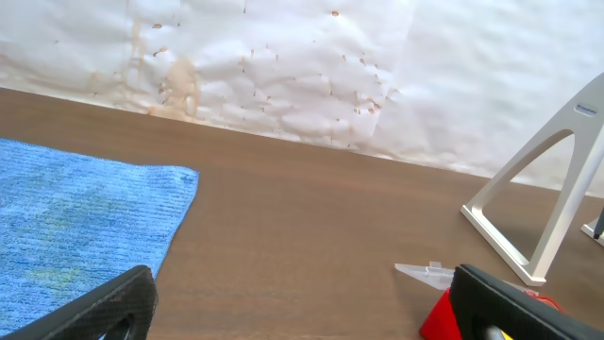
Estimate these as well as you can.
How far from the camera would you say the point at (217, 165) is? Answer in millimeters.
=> 474 millimeters.
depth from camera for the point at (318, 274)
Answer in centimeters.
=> 33.7 centimeters.
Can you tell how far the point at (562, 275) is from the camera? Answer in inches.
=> 17.8 inches.
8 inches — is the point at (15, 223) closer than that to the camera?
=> No.
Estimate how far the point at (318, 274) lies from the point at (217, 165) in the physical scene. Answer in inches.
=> 9.2 inches.
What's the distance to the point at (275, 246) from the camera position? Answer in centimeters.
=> 35.5 centimeters.
